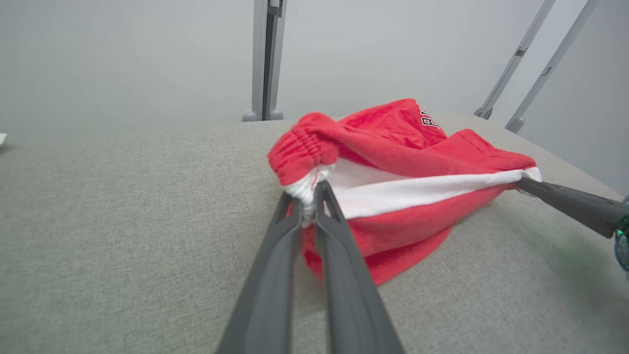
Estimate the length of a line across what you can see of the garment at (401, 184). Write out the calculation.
Physical size ~ 15.5 cm
Edge pixels: (354, 113), (440, 243)
Size in the image = sqrt((440 - 354)**2 + (243 - 113)**2) = 156 px
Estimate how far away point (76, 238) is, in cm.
16.8
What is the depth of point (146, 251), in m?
0.169
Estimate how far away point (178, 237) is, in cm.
18.2
